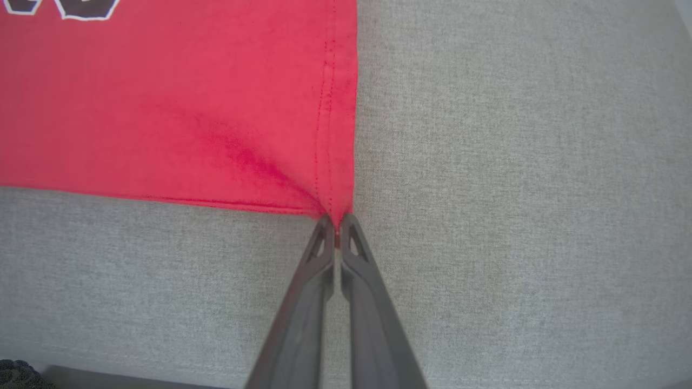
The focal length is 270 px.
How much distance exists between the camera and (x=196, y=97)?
14.0cm

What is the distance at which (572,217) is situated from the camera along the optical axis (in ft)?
0.48

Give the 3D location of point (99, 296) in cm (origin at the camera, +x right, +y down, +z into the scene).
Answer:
(-12.9, 4.3, 13.1)

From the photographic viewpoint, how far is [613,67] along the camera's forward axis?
0.17 m

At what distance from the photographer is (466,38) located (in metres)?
0.16

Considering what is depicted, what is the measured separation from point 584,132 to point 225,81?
21.3 centimetres

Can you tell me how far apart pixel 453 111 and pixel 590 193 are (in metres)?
0.09

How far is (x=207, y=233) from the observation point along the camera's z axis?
0.451 ft

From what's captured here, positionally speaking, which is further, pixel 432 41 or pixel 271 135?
pixel 432 41

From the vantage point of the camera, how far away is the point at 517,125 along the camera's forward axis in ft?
0.50

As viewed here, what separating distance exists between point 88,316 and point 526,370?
0.23 meters

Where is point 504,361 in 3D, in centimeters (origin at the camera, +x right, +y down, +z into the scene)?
(8.6, 8.0, 13.8)

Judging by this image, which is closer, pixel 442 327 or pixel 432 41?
pixel 442 327

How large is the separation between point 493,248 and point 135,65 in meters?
0.22

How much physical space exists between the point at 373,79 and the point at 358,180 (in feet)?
0.20

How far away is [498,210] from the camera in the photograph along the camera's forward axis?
14.4 centimetres

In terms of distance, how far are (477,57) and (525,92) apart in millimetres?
37

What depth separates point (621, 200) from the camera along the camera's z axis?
15.0 cm

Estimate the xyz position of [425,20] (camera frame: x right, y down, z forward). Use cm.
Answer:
(5.0, -12.2, 16.3)

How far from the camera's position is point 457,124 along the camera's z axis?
150mm
